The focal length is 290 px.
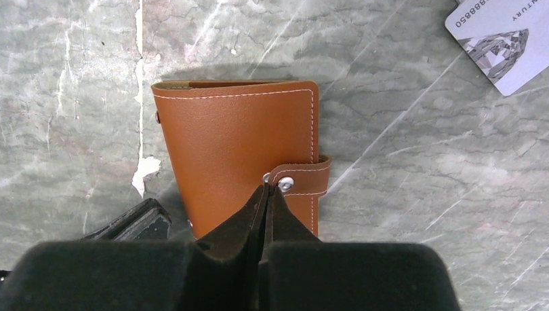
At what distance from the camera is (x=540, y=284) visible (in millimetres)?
232

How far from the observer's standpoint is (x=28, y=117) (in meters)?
0.159

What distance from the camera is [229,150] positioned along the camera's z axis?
145mm

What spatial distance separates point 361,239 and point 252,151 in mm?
112

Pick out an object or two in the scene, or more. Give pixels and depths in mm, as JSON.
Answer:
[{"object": "silver-grey card", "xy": [505, 33], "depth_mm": 127}]

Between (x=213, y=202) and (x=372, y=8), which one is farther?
(x=213, y=202)

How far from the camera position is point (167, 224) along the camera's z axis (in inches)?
6.34

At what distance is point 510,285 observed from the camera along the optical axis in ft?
0.765

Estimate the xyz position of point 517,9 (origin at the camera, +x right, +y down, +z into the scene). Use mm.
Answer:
(103, -62, 122)

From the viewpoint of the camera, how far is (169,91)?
13.2cm

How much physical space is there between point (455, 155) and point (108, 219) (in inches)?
8.82

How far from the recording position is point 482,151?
166 millimetres

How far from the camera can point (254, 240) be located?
81 mm

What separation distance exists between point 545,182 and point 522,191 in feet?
0.043

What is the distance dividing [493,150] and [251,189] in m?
0.140

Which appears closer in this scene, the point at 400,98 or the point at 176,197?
the point at 400,98

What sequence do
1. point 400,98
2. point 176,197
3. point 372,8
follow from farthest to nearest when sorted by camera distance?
point 176,197, point 400,98, point 372,8

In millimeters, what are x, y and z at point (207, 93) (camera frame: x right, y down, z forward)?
(-29, -27, 130)
